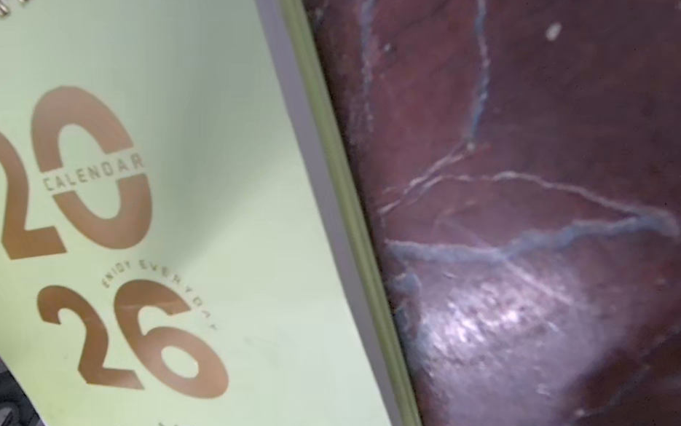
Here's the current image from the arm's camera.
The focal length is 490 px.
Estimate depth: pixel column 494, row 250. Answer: 9.6 cm.
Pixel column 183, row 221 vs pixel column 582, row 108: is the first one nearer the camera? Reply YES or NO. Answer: NO.
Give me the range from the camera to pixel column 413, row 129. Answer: 9.2 cm.
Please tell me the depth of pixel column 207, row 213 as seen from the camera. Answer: 10.3 cm.
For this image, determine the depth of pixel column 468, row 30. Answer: 8.1 cm.
